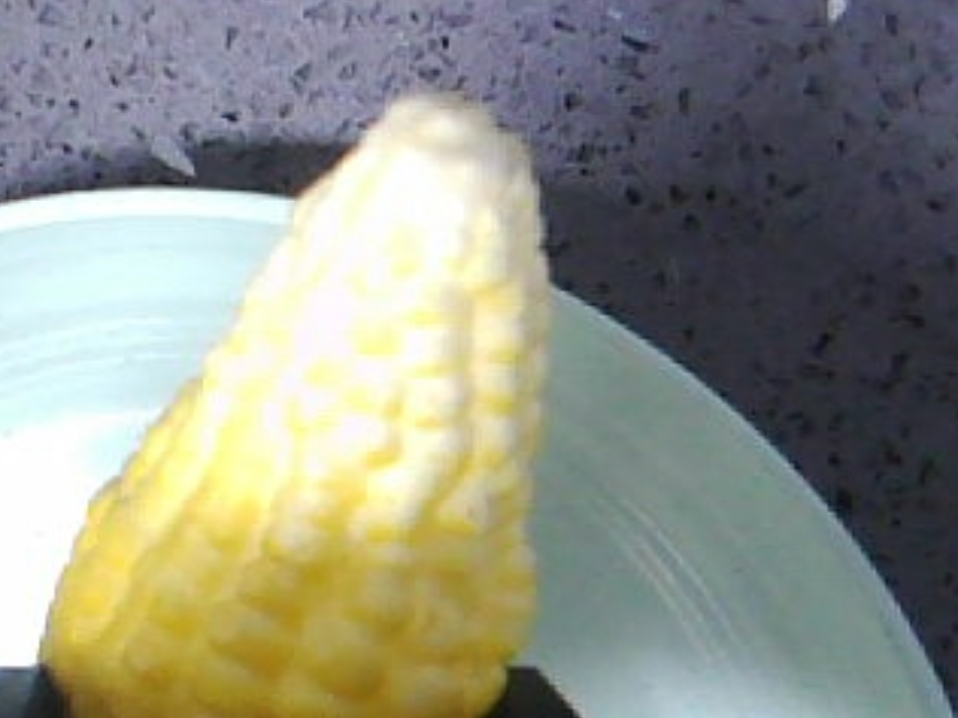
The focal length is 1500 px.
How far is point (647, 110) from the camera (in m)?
0.195
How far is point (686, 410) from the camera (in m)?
0.172
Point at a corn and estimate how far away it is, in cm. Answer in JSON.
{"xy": [292, 601], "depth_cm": 10.5}
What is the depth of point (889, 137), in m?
0.192
